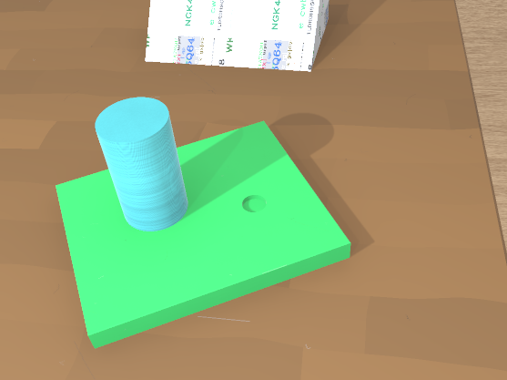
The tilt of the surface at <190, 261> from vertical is 90 degrees.
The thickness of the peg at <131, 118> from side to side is 38 mm.
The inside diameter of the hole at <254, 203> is 14 mm.
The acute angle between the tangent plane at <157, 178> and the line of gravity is 0 degrees.
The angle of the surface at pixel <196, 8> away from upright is 42 degrees.
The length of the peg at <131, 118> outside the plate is 65 mm.
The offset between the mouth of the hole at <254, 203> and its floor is 3 mm.
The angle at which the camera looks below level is 43 degrees.
